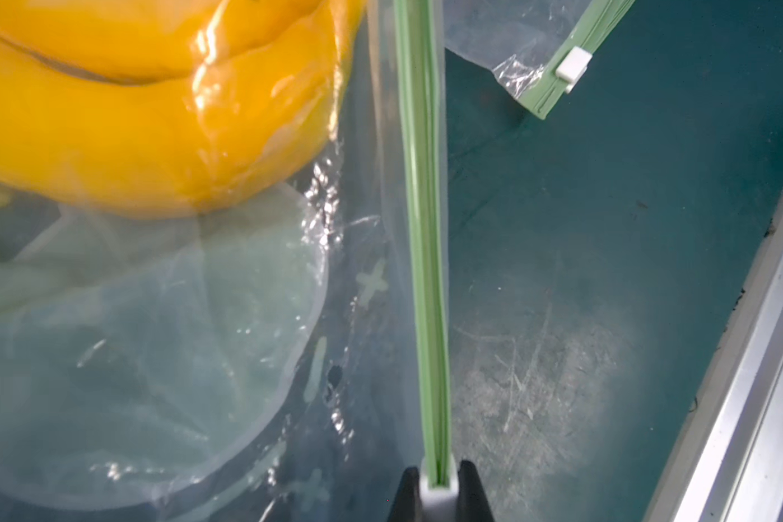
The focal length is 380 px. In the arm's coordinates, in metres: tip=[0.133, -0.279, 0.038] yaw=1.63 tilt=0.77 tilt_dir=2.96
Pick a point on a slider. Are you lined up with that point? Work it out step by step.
Slider: at (436, 495)
Spot straight below the gripper: (438, 453)
Error right in the image ≈ -0.003 m
Error up in the image ≈ -0.005 m
Image right, in the arm's axes = (cos(yaw), sin(yaw)) = (cos(1.63), sin(1.63)) = (-0.059, 0.998)
Image up, in the arm's axes = (-sin(yaw), cos(yaw)) = (-0.998, -0.059)
Move = error right × image right + error up × image up = -0.003 × (-0.059, 0.998) + (-0.005) × (-0.998, -0.059) = (0.005, -0.003) m
Target = tip + move = (0.133, -0.279) + (0.005, -0.003) = (0.138, -0.282) m
Distance to move = √(0.005² + (-0.003)²) = 0.006 m
Lined up (within 0.02 m)? 0.006 < 0.02, so yes
